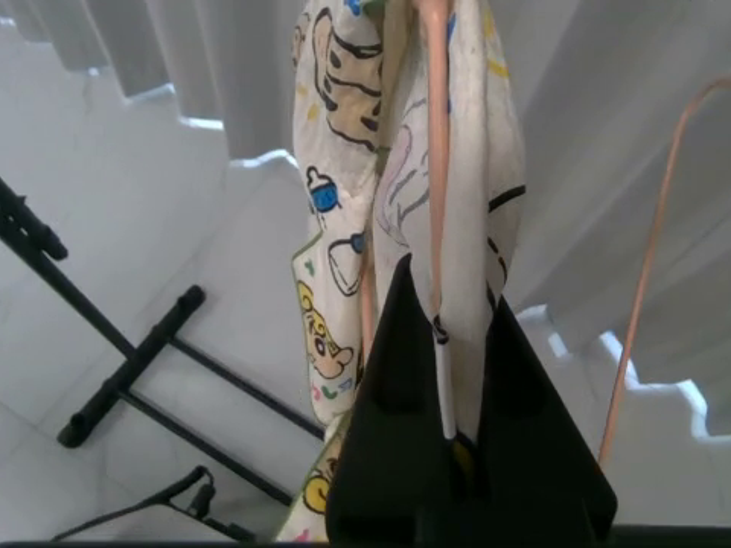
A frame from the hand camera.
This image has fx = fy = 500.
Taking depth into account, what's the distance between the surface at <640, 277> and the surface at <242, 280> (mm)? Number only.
866

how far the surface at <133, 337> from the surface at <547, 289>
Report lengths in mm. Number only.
926

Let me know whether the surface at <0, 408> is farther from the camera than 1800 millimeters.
Nope.

